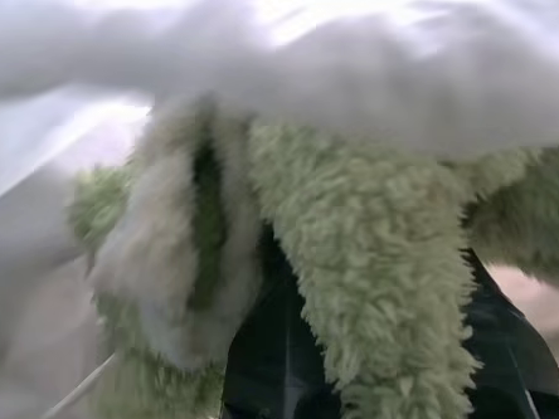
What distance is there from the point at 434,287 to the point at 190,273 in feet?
0.115

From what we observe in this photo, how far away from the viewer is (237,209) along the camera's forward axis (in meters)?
0.073

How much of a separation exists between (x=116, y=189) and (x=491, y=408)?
0.074 metres

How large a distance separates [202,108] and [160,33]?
2.4 cm

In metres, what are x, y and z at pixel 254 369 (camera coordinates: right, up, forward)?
(-0.003, -0.019, 0.059)

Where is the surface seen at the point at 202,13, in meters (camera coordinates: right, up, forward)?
(-0.014, 0.036, 0.091)

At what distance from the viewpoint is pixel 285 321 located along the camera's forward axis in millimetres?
60

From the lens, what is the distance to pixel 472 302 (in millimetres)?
60

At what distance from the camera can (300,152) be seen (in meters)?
0.062

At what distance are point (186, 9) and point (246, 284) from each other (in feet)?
0.176

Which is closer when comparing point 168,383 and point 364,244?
point 364,244

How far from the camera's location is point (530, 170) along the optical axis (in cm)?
7.6

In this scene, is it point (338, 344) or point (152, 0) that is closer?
point (338, 344)

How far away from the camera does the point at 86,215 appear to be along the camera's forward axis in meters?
0.100

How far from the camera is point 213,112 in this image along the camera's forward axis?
0.076 metres

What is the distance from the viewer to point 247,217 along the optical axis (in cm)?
7.2

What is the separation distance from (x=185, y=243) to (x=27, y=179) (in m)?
0.100

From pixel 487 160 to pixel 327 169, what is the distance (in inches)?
0.91

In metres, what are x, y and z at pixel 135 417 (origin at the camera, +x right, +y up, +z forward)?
(-0.025, -0.036, 0.090)

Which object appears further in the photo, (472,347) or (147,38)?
(147,38)

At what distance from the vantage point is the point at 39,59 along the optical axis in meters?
0.104
